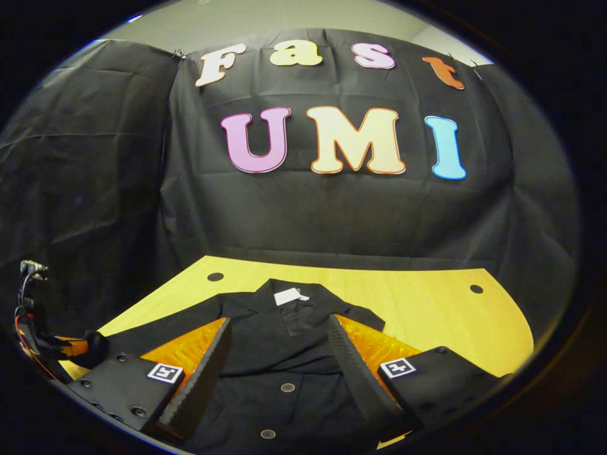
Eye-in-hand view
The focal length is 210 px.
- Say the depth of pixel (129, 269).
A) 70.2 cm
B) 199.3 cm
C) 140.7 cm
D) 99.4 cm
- A)
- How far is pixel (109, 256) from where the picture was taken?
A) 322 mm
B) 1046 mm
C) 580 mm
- C)
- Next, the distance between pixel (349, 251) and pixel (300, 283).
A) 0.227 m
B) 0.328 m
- B)
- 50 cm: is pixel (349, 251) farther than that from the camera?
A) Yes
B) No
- A)
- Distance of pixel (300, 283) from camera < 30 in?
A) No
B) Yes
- B)
